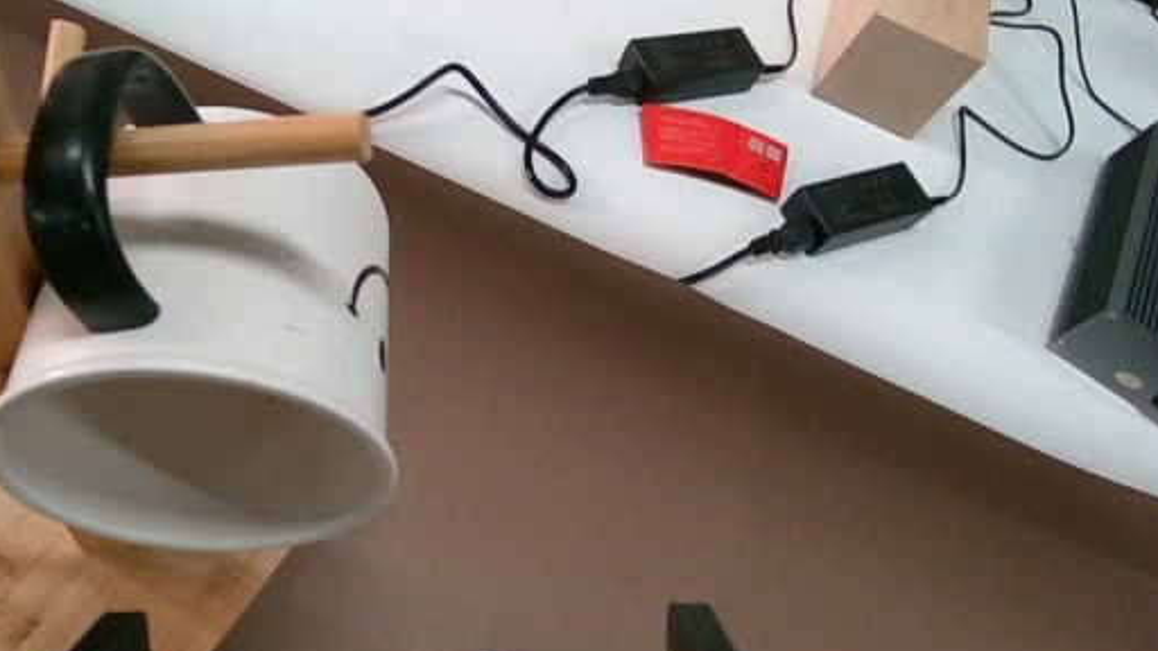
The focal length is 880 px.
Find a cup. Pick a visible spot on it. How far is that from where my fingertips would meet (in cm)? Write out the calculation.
Where the fingertips would meet: pixel (413, 628), depth ~ 16.4 cm
Cup: pixel (222, 423), depth ~ 24.5 cm
Forward = object depth - fingertip depth = 24.5 - 16.4 = 8.1 cm
Right of the fingertips ~ -5.8 cm
Down from the fingertips ~ -2.7 cm
Straight-line distance = sqrt(forward**2 + right**2 + down**2) = sqrt(8.1**2 + (-5.8)**2 + (-2.7)**2) = 10.3 cm
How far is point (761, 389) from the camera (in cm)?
56.2
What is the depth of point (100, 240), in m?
0.166
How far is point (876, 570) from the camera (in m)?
0.519
